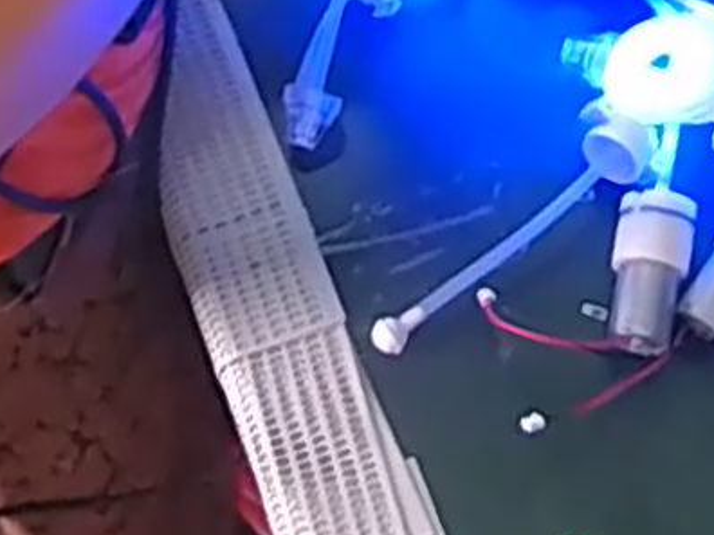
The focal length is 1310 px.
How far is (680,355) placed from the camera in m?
0.513

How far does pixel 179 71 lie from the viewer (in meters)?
0.567

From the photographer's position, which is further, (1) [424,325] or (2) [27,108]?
(1) [424,325]

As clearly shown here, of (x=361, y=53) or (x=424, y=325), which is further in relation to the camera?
(x=361, y=53)

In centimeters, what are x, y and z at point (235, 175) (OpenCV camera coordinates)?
(-5.1, -3.8, 55.0)

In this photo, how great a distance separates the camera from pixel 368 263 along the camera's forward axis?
53.6 centimetres

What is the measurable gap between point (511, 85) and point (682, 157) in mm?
84

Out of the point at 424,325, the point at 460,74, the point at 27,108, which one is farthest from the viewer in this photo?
the point at 460,74

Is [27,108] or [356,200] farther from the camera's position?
[356,200]

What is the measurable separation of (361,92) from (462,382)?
14.3 cm

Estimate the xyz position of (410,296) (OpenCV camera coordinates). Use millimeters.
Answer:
(21, 12, 527)

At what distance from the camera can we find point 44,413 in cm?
58.0

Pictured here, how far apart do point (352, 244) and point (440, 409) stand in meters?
0.079

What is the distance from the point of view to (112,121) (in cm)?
49.4

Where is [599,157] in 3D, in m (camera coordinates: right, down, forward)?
(0.099, -0.045, 0.532)

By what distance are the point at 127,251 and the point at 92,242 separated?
1.35 inches

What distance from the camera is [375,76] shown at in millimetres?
581

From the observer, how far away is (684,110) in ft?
1.710

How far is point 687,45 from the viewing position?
0.525m

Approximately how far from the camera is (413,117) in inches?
22.41

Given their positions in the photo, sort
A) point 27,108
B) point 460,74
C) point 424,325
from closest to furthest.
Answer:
point 27,108 < point 424,325 < point 460,74

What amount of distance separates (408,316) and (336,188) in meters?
0.070

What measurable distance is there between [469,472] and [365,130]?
0.158 metres
